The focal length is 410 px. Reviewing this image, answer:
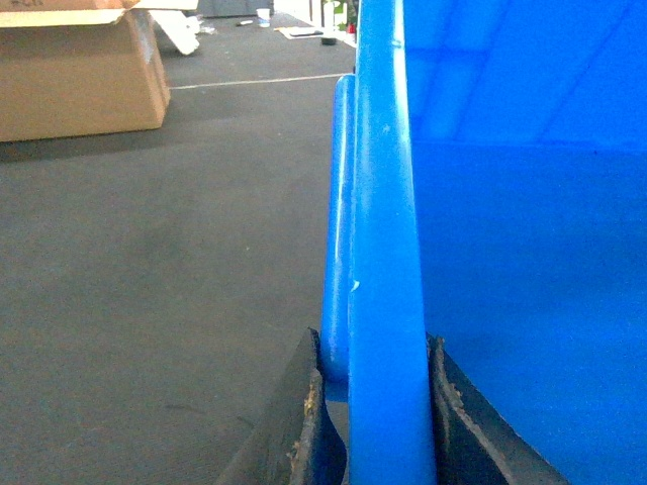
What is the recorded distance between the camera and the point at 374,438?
0.068m

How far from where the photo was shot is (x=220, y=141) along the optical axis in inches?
35.83

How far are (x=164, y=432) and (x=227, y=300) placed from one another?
17.0cm

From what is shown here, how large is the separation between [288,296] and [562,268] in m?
0.309

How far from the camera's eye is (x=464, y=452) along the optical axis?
7.1cm

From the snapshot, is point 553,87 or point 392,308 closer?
point 392,308

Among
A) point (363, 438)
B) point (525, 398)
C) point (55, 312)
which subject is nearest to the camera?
point (363, 438)

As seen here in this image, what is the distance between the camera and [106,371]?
41.5 centimetres

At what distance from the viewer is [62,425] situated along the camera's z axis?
368 mm

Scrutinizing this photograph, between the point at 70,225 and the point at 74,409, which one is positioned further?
the point at 70,225

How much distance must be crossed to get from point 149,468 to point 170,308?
191mm

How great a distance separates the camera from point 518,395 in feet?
0.740

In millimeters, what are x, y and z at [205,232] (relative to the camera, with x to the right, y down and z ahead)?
(-194, -27, 627)

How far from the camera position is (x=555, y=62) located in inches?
9.35

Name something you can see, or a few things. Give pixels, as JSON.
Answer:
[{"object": "cardboard carton", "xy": [77, 77]}]

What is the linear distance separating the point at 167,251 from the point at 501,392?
496mm

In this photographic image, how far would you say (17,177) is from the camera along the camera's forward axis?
2.565 ft

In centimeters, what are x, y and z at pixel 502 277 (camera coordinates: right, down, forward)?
(11.0, 1.7, 26.3)
